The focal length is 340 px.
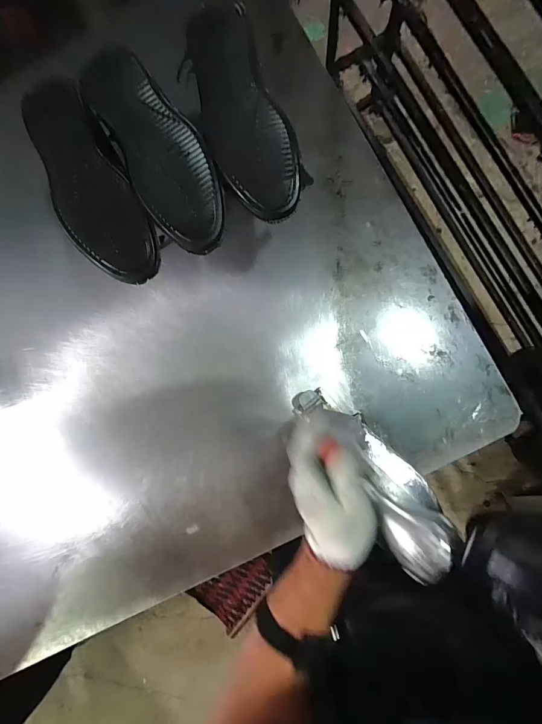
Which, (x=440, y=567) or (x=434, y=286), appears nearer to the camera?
(x=440, y=567)

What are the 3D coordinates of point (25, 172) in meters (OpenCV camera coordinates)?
(-0.472, -0.363, 0.650)

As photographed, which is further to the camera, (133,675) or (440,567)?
(133,675)

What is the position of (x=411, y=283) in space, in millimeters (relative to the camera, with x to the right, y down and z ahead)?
(240, -134, 577)

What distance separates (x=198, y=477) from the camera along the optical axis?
1.981 ft

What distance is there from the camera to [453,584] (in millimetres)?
426

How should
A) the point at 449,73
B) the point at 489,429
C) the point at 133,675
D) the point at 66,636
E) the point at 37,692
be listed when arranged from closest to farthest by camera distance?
the point at 489,429, the point at 66,636, the point at 449,73, the point at 37,692, the point at 133,675

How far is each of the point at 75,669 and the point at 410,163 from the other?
228.1 cm

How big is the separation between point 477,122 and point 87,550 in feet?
3.855

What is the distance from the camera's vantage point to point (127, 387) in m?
0.615

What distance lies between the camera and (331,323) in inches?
22.99

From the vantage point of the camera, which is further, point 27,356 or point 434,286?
point 27,356

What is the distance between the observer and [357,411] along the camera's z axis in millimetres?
572

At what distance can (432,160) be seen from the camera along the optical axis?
115.3 cm

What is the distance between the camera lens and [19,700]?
0.955m

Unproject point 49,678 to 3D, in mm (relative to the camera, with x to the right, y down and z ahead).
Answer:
(-703, 1006, 1077)

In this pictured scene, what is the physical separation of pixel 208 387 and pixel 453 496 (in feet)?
3.678

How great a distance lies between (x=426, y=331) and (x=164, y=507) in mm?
548

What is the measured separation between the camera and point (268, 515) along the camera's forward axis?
23.16 inches

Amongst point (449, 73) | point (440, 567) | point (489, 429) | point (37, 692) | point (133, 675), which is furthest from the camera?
point (133, 675)

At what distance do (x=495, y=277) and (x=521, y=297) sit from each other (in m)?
0.120

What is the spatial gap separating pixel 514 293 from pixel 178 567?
120.3 cm

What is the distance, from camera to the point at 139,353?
624mm
